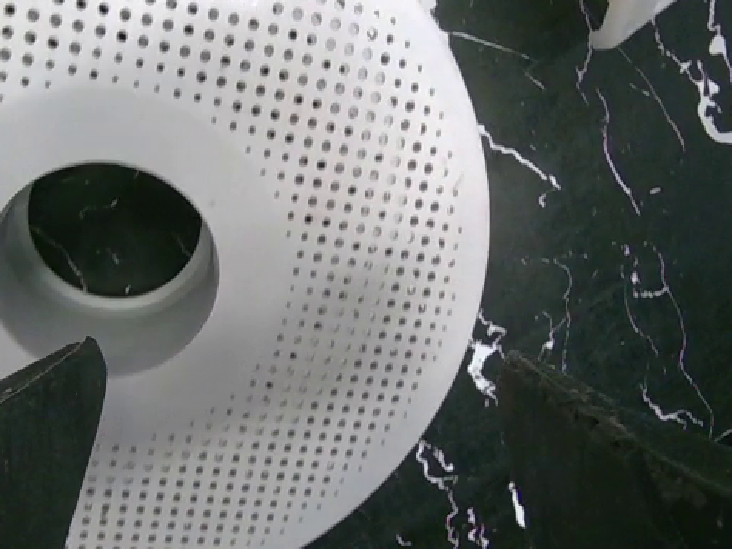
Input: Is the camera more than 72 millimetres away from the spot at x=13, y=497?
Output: Yes.
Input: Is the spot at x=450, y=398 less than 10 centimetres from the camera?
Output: No.
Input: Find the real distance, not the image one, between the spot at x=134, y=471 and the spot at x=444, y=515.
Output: Around 16.5 centimetres.
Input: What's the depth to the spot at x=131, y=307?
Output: Around 21.7 centimetres.
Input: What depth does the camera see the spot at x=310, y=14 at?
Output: Around 15.0 centimetres.
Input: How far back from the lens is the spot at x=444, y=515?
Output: Around 29.5 centimetres.
